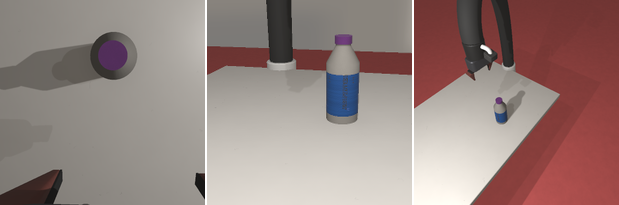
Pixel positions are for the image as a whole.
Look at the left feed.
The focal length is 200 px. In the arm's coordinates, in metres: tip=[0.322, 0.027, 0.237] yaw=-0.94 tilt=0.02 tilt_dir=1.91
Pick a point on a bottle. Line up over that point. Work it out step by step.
Bottle: pixel (113, 56)
Where the gripper would land: (120, 95)
Error right in the picture ≈ -0.011 m
Error up in the picture ≈ 0.066 m
Picture right, in the arm's axes = (cos(yaw), sin(yaw)) = (cos(-0.94), sin(-0.94)) = (0.590, -0.808)
Picture up, in the arm's axes = (-sin(yaw), cos(yaw)) = (0.808, 0.590)
Move = error right × picture right + error up × picture up = -0.011 × (0.590, -0.808) + 0.066 × (0.808, 0.590) = (0.047, 0.048) m
Goal = tip + move = (0.322, 0.027) + (0.047, 0.048) = (0.369, 0.075) m
Distance to move = √(0.047² + 0.048²) = 0.067 m
Lined up to begin with (within 0.02 m)? 0.067 ≥ 0.02, so no
